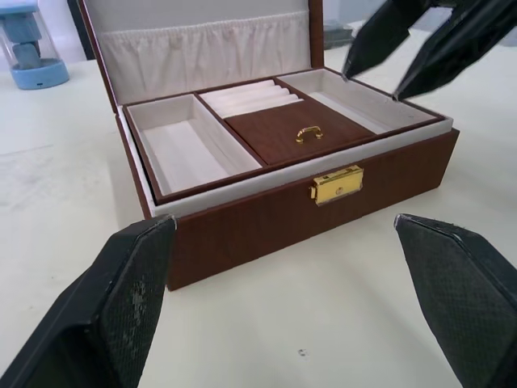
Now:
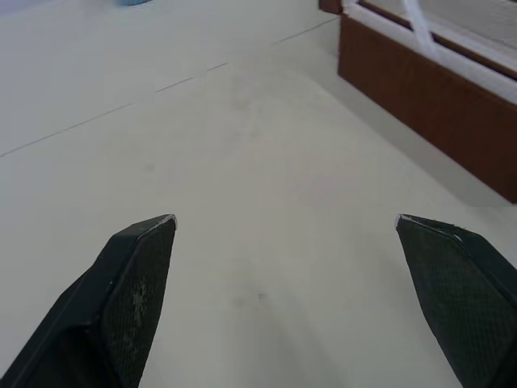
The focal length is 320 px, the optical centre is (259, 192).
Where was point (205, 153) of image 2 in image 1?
out of view
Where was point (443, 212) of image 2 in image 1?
hidden
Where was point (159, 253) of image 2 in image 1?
on the gripper
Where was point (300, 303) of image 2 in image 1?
out of view
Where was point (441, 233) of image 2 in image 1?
on the gripper
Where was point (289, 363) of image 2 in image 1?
out of view
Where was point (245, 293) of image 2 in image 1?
out of view
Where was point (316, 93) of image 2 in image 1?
[106, 176]
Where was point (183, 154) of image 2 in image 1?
out of view
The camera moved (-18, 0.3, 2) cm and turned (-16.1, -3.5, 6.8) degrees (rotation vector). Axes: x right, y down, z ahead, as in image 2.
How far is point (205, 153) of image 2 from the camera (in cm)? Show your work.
In image 1: out of view, so can't triangulate
Depth ≈ 24.9 cm
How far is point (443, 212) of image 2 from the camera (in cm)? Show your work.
In image 1: hidden, so can't triangulate
Depth ≈ 18.5 cm
